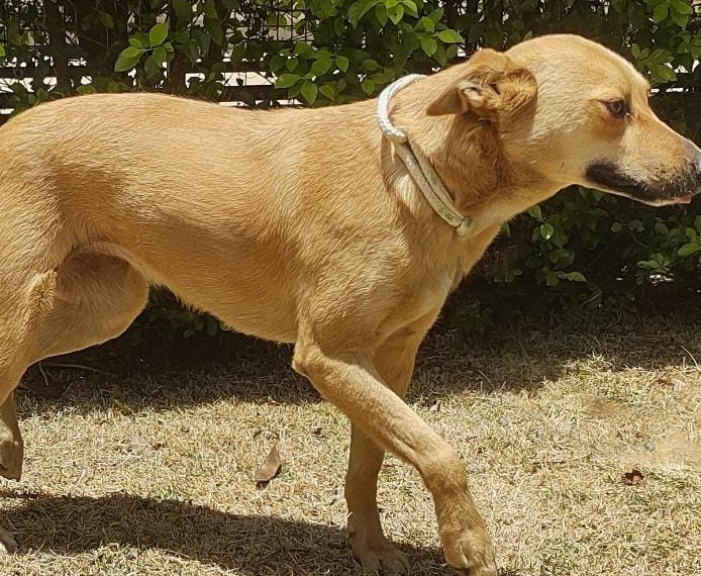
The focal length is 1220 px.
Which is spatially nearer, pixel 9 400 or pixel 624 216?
pixel 9 400

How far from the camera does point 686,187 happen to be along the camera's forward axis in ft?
12.0

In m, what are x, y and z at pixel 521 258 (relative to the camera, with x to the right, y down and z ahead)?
(0.91, -0.16, 6.64)

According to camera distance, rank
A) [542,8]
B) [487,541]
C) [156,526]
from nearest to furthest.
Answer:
[487,541] < [156,526] < [542,8]

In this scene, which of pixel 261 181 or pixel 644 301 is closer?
pixel 261 181

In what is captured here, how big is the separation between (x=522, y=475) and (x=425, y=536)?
2.20 feet

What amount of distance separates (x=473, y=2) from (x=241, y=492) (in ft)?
9.63

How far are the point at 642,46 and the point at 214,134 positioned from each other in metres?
3.06

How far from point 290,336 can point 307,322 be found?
266mm

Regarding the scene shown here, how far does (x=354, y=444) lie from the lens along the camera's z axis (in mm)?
4220

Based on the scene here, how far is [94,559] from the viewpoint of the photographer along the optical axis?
4.13m

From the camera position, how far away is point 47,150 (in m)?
4.07

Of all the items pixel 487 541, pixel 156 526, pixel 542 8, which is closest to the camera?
pixel 487 541

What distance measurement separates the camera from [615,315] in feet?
22.9

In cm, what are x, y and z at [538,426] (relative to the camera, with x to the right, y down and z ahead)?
(83, 61, 548)

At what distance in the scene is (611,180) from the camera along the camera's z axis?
12.2ft

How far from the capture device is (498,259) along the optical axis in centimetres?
652

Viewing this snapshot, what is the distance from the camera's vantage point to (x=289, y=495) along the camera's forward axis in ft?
15.7

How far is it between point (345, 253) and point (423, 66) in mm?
2631

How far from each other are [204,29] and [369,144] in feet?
6.66

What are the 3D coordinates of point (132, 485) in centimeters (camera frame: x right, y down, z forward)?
(-87, 79, 482)

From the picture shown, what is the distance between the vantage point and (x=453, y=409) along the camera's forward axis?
5.72m

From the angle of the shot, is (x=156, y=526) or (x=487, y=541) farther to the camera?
(x=156, y=526)
